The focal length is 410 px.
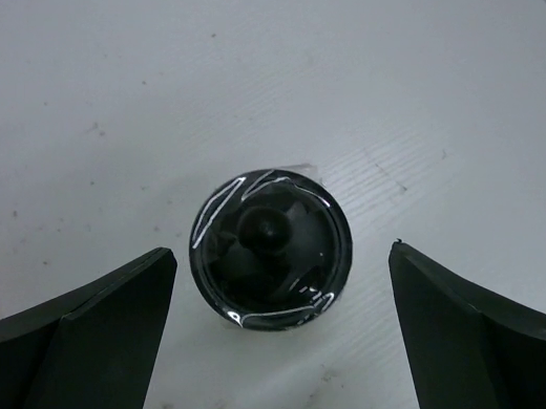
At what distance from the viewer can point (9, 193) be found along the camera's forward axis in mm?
280

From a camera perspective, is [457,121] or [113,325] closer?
[113,325]

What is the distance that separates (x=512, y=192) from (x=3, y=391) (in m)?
0.287

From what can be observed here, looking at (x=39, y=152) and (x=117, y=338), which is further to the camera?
(x=39, y=152)

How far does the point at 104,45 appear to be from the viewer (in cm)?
30.5

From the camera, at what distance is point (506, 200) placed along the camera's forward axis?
0.869ft

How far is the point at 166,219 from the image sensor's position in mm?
271

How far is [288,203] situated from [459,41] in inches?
8.87

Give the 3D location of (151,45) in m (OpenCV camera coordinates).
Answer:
(-0.088, -0.116, 0.304)

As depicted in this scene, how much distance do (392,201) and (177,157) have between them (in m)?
0.146

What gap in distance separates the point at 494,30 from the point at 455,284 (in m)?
0.276

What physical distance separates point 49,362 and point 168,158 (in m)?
0.216

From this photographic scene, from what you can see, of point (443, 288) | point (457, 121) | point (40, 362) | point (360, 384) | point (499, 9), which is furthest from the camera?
point (499, 9)

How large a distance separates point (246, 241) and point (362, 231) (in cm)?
13.1

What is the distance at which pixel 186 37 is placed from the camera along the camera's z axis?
0.304 meters

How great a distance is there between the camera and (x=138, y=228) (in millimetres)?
271

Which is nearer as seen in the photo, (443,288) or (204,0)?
(443,288)

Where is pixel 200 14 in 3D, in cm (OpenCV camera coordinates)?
(-5.4, -14.2, 30.9)

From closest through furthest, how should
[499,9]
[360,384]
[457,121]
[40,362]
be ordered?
[40,362]
[360,384]
[457,121]
[499,9]

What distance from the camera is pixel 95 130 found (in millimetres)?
288

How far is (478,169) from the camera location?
0.271 m

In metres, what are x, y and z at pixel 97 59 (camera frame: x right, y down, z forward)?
(-0.127, -0.105, 0.302)

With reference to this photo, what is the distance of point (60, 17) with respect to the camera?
12.30 inches
